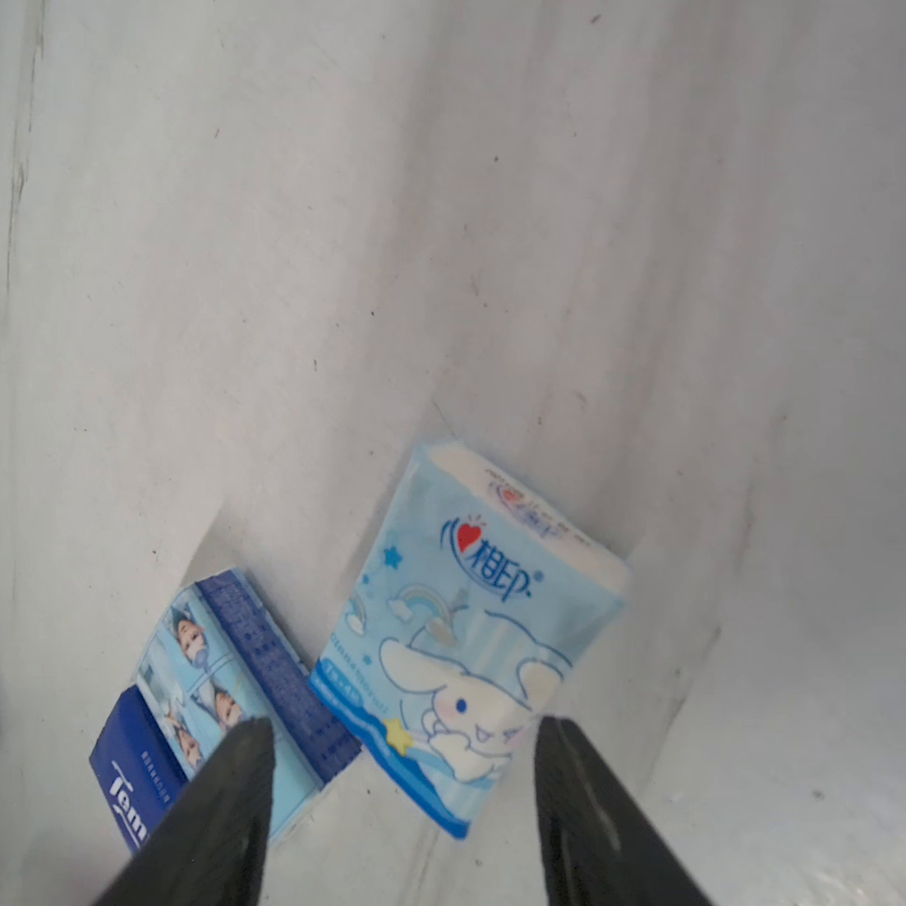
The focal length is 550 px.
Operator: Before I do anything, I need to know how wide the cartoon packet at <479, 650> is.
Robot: Around 49 millimeters, I'd say.
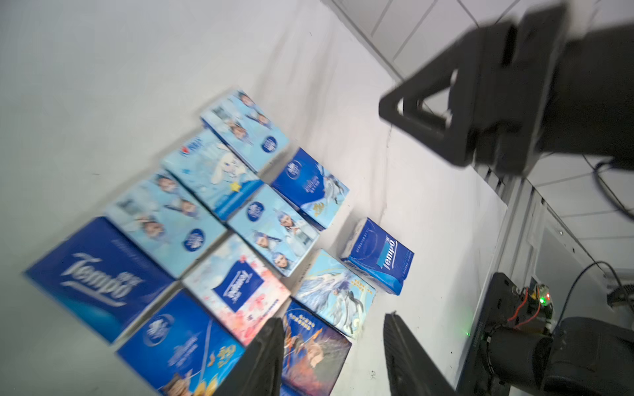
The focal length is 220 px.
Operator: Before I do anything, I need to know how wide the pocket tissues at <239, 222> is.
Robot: Around 47 millimeters, I'd say.
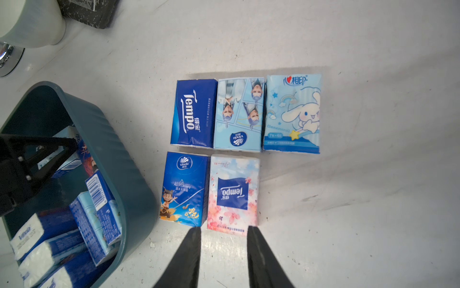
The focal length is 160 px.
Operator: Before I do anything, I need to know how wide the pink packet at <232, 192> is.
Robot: Around 51 millimeters, I'd say.
